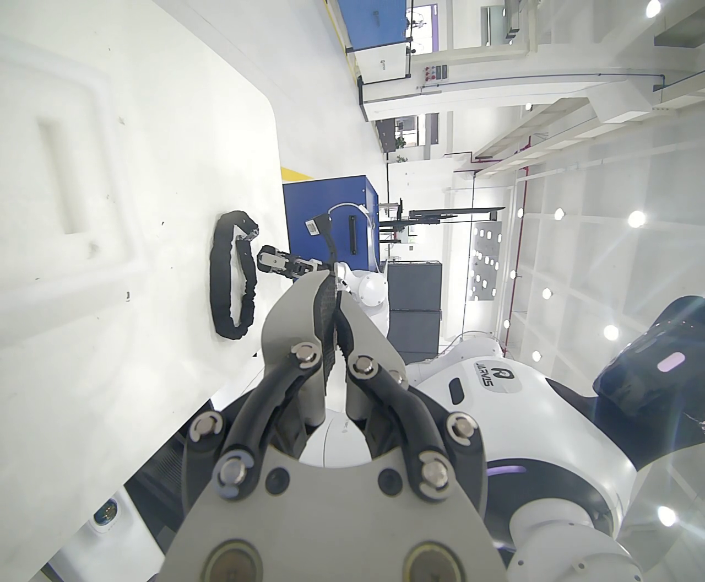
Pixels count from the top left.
Depth-wise, the spot at (509, 335) or the spot at (118, 399): which comes first?

the spot at (118, 399)

Estimate the distance from the camera to the spot at (580, 329).

about 4.59 m

Tell which is farther away: the spot at (559, 248) or the spot at (587, 429).

the spot at (559, 248)

Find the depth of the spot at (317, 213).

about 0.96 m

What's the distance to the spot at (552, 170) from the camera position?

about 5.38 m

